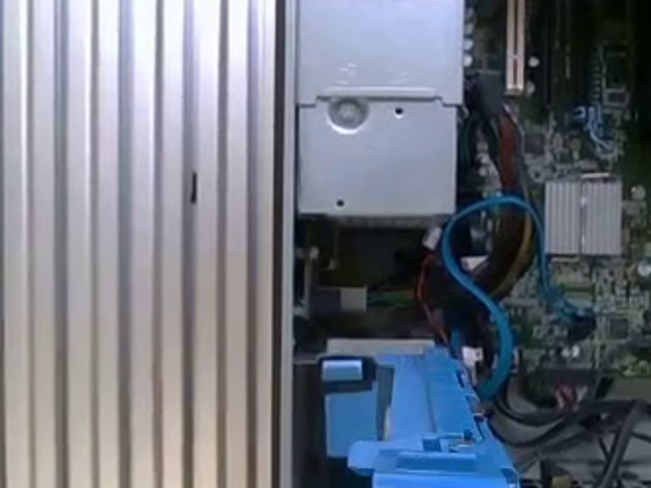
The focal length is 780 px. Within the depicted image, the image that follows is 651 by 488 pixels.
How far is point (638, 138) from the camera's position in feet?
1.45

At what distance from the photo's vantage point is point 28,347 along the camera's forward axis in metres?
0.49

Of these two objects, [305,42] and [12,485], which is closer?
[305,42]

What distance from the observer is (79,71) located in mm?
488

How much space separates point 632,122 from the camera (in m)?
0.44

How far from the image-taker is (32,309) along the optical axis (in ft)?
1.60

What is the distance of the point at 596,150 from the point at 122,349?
306 mm

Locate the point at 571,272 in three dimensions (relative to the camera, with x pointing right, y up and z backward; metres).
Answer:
(0.142, -0.017, -0.441)

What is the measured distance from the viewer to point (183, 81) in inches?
19.16

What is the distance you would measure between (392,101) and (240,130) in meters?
0.19

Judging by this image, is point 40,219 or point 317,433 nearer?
point 317,433

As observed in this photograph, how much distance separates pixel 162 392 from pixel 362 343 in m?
0.21

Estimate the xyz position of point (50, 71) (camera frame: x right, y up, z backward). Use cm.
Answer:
(-16.7, 10.4, -48.9)

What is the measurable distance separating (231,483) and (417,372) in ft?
1.02

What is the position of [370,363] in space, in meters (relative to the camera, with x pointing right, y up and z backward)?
(0.019, -0.049, -0.317)

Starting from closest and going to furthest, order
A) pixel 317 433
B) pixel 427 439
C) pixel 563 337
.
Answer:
pixel 427 439 < pixel 317 433 < pixel 563 337

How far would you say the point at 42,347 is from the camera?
48.4cm

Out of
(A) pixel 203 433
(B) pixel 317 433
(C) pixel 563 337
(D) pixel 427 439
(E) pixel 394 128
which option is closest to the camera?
(D) pixel 427 439

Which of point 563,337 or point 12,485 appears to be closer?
point 563,337

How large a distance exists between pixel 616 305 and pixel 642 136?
98 mm

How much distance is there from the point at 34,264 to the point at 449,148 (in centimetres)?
29.4

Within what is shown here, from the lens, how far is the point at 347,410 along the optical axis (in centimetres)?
31.5

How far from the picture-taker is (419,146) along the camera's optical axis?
12.13 inches
